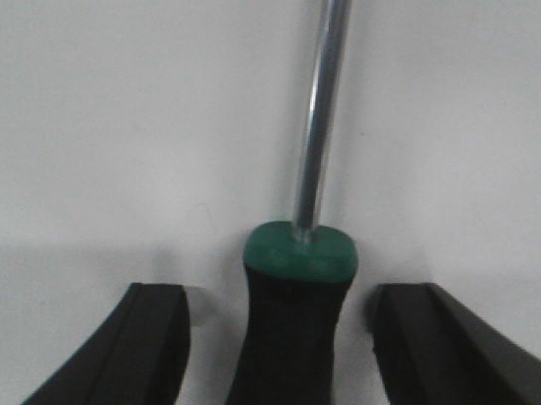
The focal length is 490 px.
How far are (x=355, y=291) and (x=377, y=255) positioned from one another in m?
0.01

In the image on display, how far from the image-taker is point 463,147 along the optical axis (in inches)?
4.45

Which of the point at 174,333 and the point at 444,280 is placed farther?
the point at 444,280

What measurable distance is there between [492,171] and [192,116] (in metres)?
0.07

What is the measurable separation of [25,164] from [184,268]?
0.153 ft

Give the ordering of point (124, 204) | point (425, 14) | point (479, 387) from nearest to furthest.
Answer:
point (479, 387)
point (425, 14)
point (124, 204)

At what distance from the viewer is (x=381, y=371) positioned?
11.4 centimetres

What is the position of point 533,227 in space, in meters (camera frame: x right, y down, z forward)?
(0.063, 0.006, 0.118)

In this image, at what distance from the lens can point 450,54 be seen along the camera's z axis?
0.11 m

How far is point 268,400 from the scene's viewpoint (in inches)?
4.24

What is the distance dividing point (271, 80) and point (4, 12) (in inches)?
2.42

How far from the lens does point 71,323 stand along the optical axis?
0.451 ft

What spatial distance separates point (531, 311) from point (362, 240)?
0.155ft

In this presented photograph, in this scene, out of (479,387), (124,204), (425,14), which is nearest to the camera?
(479,387)

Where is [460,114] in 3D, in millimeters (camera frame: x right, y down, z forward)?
(43, -20, 111)

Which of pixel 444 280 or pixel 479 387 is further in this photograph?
pixel 444 280

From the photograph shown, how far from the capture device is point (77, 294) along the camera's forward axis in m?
0.14

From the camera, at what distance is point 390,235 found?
0.12 meters

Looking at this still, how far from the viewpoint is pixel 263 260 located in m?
0.11

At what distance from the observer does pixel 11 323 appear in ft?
0.46

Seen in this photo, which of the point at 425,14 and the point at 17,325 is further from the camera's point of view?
the point at 17,325

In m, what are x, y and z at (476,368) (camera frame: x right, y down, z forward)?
(0.036, 0.029, 0.086)

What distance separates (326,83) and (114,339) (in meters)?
0.07
